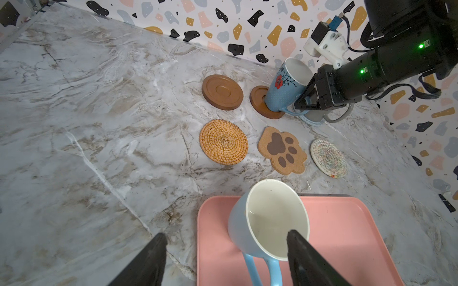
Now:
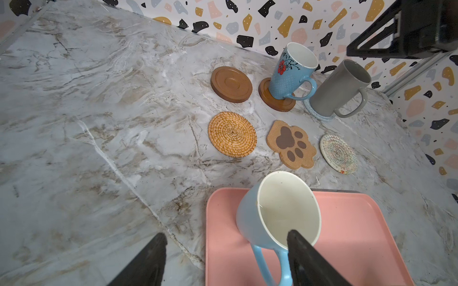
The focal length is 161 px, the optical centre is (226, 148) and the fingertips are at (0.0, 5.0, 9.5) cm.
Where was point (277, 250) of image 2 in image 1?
[266, 259]
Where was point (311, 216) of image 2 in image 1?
[300, 223]
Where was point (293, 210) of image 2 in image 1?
[283, 217]
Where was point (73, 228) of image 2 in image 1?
[59, 243]
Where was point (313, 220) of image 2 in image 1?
[302, 226]
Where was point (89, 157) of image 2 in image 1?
[77, 169]
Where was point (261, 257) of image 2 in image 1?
[252, 265]
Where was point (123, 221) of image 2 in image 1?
[113, 234]
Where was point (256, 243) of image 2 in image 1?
[247, 252]
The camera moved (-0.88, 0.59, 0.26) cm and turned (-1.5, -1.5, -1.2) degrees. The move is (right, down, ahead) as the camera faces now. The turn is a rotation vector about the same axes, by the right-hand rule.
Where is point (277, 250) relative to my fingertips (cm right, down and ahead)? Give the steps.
Same point in image 1: (266, 259)
Lens distortion: small, but non-square pixels can throw off triangulation
Depth by eye ≈ 17.0 cm
Right of the camera ≈ 5.4 cm
Down from the camera ≈ 10.1 cm
From the fingertips = (right, down, depth) - fingertips = (5.4, 10.1, 17.0) - (0.0, 5.0, 9.5) = (5.4, 5.1, 7.5) cm
Would closing now pinch that exact spot? no
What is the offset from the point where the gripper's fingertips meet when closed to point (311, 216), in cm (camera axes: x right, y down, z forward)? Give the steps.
Same point in image 1: (300, 223)
Lens distortion: small
With the camera's turn undone = (300, 223) rotated by (1.5, 1.5, 1.2) degrees = (303, 220)
Shift in x = 303 - 311 = -8 px, too small to triangulate
Depth by eye ≈ 19.3 cm
Right of the camera ≈ 10.3 cm
Down from the camera ≈ 7.7 cm
From the fingertips = (right, down, depth) - fingertips = (10.3, 7.7, 19.3) - (0.0, 5.0, 9.5) = (10.3, 2.7, 9.8) cm
Would closing now pinch that exact spot? no
